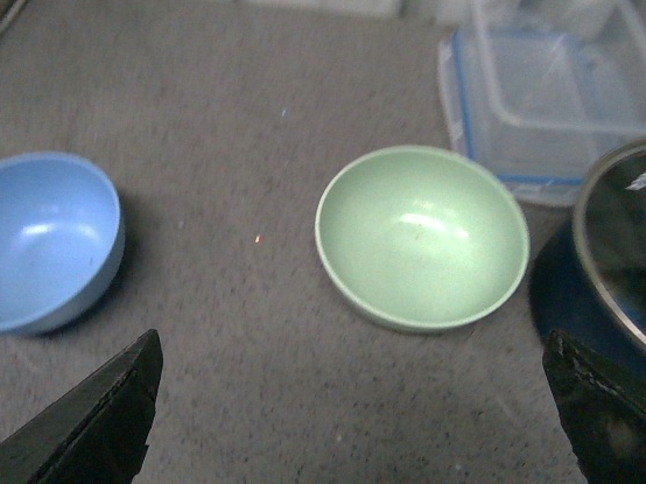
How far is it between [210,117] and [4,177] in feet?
0.577

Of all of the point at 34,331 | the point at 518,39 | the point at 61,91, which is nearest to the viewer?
the point at 34,331

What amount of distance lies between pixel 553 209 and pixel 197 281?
0.924 ft

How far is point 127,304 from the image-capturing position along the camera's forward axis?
32.7 centimetres

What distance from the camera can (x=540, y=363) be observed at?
12.15 inches

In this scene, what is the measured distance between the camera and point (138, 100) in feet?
1.439

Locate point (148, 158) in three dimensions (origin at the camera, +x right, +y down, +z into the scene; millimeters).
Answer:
(-153, -74, 400)

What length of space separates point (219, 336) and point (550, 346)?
0.250 metres

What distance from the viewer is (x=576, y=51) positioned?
18.58 inches

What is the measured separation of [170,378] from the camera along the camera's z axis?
11.85 inches

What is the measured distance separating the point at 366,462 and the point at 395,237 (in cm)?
15.6

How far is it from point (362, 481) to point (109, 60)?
1.497 feet

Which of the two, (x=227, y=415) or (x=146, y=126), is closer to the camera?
(x=227, y=415)

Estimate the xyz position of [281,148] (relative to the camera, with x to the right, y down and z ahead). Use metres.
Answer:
(-0.036, -0.082, 0.406)

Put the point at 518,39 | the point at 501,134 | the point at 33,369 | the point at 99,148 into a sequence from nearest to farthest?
1. the point at 33,369
2. the point at 501,134
3. the point at 99,148
4. the point at 518,39

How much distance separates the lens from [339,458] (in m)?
0.278

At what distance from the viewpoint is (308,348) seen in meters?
0.312

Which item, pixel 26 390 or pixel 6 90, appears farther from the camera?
pixel 6 90

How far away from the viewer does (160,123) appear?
0.422 metres

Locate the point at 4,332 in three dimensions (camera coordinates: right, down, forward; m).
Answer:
(-0.187, 0.053, 0.263)

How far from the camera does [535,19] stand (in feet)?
1.602

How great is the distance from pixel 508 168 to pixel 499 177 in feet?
0.033

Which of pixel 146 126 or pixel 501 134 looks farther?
pixel 146 126
